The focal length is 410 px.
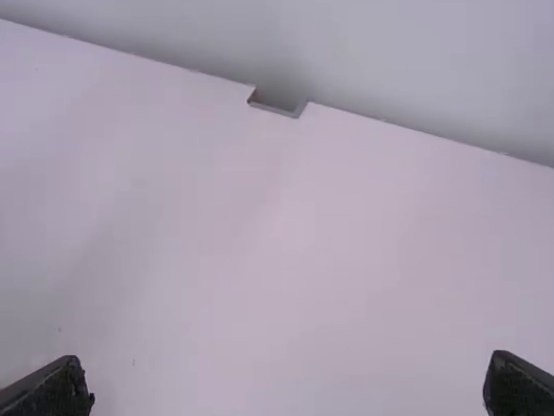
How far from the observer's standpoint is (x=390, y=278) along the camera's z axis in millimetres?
338

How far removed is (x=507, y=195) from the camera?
381 mm

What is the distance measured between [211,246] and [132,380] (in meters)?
0.123

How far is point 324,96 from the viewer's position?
48.2 cm

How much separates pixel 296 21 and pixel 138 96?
0.199 m

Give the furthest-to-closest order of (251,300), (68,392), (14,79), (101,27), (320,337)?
(101,27)
(14,79)
(251,300)
(320,337)
(68,392)

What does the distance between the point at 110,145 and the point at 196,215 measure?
13.8 centimetres

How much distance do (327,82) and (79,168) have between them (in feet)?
0.920

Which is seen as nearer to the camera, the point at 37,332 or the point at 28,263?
the point at 37,332

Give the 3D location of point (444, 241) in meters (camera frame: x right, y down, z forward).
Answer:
(0.147, 0.029, 0.355)

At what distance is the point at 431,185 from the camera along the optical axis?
391 mm

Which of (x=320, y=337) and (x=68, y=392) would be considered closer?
(x=68, y=392)

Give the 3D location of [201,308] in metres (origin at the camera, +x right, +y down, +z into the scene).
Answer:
(-0.061, 0.081, 0.330)

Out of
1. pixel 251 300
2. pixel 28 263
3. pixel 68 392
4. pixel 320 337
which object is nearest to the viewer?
pixel 68 392

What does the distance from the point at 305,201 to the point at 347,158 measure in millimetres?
68

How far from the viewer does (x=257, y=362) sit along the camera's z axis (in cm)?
30.3

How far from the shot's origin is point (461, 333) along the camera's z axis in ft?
1.010

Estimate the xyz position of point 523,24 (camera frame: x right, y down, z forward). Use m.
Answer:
(0.204, -0.151, 0.340)

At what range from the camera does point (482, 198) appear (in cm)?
38.0

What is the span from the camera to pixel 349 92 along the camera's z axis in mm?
462

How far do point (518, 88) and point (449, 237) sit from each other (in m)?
0.156

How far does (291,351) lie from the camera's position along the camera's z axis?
12.07 inches
